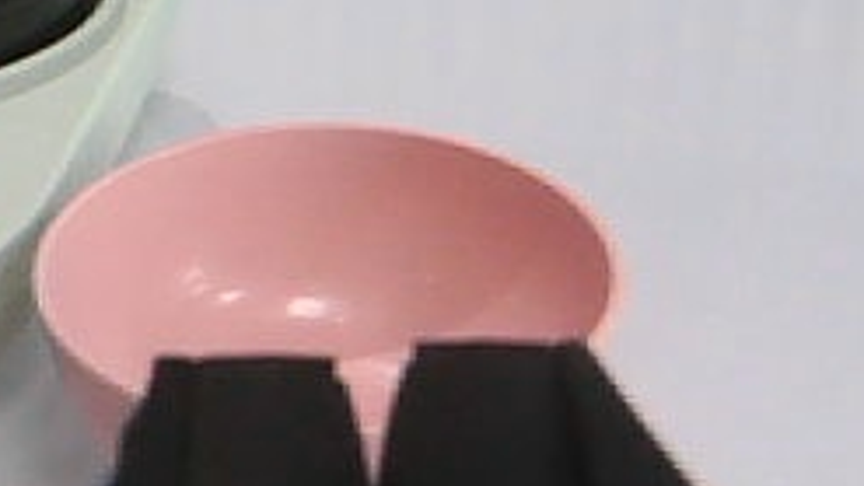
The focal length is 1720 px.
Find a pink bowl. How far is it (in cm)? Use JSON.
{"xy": [348, 243], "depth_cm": 43.2}
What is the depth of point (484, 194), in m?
0.430
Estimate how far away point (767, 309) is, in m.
0.485
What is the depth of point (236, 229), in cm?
42.0
